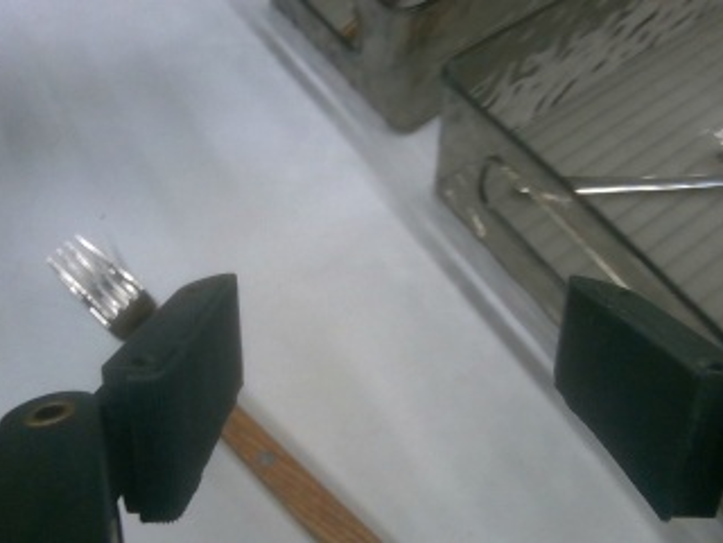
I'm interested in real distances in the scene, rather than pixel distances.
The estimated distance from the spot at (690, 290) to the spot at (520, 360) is 0.084 meters.
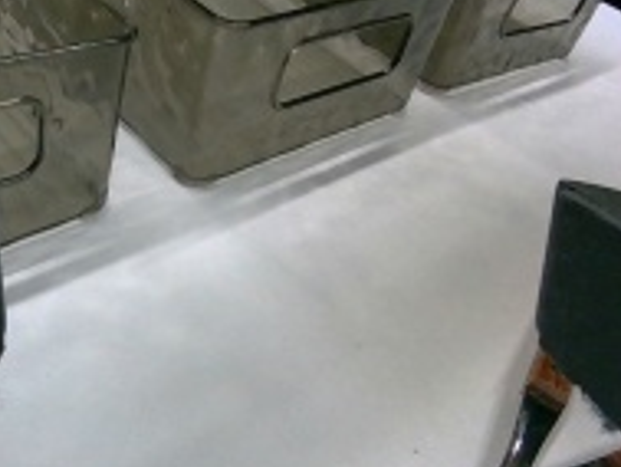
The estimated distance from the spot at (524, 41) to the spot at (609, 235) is 0.379 meters.
